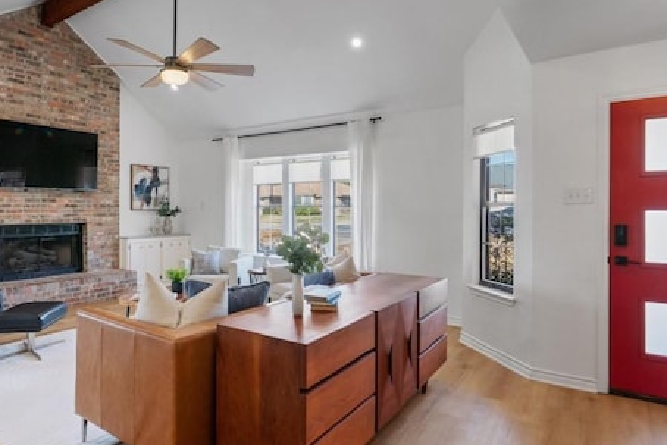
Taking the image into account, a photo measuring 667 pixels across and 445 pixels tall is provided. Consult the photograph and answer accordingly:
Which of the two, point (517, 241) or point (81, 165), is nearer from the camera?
point (517, 241)

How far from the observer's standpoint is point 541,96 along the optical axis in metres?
3.57

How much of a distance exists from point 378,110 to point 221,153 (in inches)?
118

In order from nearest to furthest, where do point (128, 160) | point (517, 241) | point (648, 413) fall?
point (648, 413), point (517, 241), point (128, 160)

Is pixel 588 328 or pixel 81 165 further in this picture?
pixel 81 165

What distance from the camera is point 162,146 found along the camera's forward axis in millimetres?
7321

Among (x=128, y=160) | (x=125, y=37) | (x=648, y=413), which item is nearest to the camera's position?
(x=648, y=413)

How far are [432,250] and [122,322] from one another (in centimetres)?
398

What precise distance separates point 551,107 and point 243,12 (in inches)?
129

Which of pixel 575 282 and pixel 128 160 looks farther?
pixel 128 160

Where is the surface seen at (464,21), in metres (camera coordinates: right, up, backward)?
(1.23, 1.92, -4.14)

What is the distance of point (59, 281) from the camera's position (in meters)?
5.38

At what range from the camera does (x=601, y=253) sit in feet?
11.3

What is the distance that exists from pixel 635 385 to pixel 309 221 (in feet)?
14.1

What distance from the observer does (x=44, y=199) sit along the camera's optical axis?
5.57 m

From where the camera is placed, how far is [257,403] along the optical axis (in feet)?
6.23

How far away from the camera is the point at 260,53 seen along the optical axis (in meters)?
5.14

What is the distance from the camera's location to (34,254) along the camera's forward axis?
5560 mm

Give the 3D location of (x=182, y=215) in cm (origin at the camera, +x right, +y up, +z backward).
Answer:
(-287, 14, -767)

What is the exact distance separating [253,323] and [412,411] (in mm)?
1530

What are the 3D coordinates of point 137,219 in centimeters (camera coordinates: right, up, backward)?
(-341, 5, -693)

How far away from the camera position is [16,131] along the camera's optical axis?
17.0 feet

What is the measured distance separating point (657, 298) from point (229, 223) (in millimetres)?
5463
